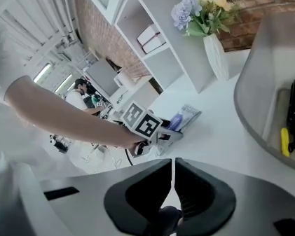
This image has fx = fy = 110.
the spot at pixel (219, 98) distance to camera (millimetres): 337
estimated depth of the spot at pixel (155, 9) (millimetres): 257
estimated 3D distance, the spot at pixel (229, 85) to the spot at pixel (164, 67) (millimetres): 416
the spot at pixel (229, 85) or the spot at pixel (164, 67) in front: spot at pixel (229, 85)
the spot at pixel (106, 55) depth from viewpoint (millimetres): 2121
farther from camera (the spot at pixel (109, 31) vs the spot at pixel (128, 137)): spot at pixel (109, 31)
